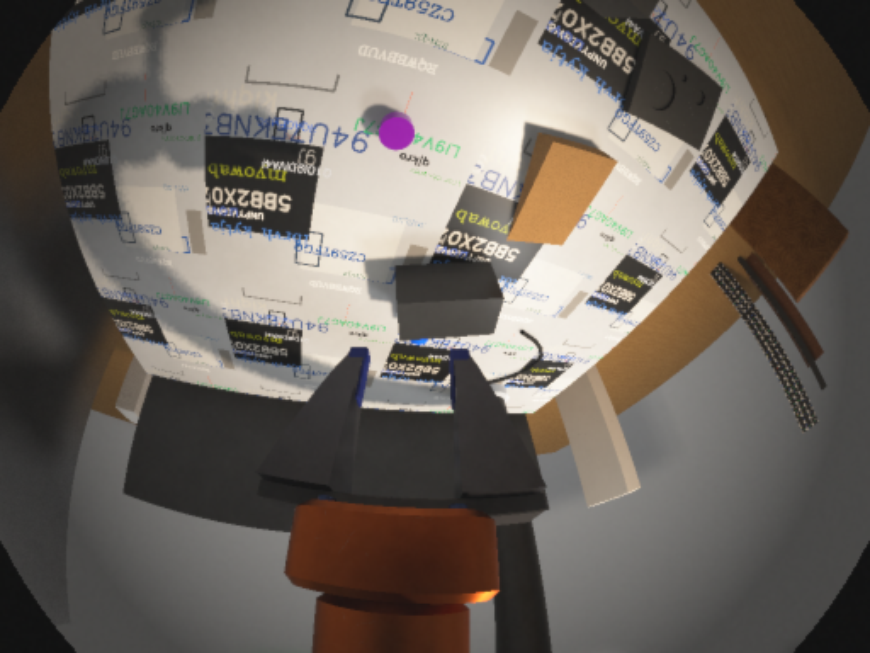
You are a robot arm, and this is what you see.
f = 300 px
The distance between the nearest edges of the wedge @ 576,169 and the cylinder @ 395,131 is 102 millimetres.
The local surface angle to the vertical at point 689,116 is 90°.
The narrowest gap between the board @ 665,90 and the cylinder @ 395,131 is 185 millimetres.
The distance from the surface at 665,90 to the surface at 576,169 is 132 millimetres.
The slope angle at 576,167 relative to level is 14°.
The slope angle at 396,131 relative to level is 0°.
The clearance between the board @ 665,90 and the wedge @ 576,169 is 45 millimetres.
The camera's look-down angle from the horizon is 39°.
